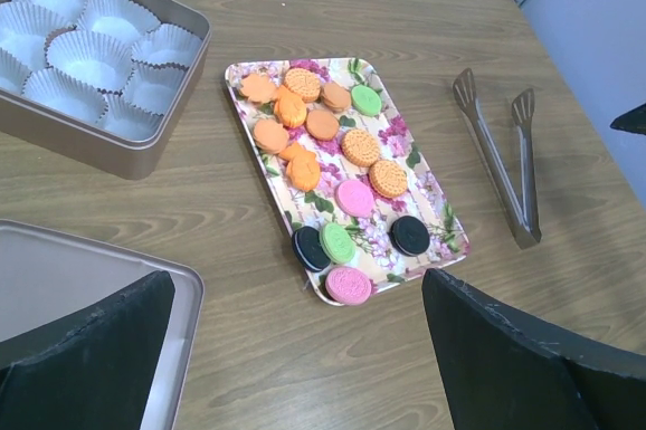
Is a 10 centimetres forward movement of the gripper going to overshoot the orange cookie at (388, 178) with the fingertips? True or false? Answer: false
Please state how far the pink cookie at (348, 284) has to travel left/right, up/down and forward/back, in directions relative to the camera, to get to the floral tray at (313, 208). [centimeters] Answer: 3.2 to the left, 7.6 up, 4.1 forward
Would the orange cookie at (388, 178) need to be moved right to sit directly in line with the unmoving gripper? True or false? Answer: false
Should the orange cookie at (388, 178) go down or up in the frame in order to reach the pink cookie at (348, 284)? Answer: down
